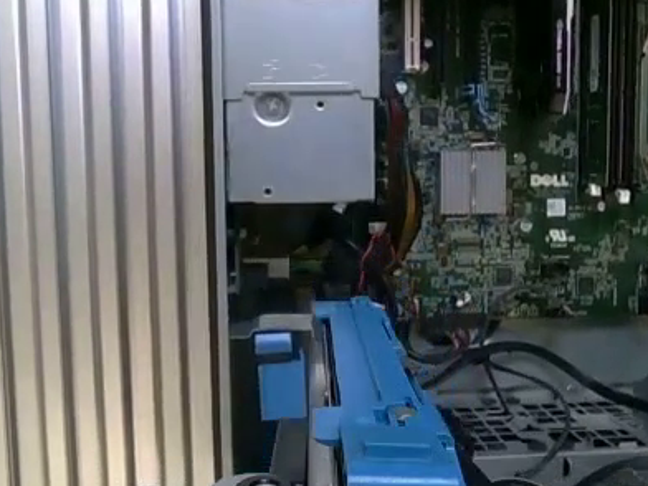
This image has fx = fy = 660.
Input: point (176, 55) further from lens than point (600, 475)
Write 1 for yes and 0 for no.
Output: 1
Input: Point (437, 480) further away than point (589, 22)? Write 1 for yes and 0 for no.
Output: 0
Input: Tell me the distance between point (176, 55) and point (437, 480). (in centimetres) Number only.
Output: 37.7
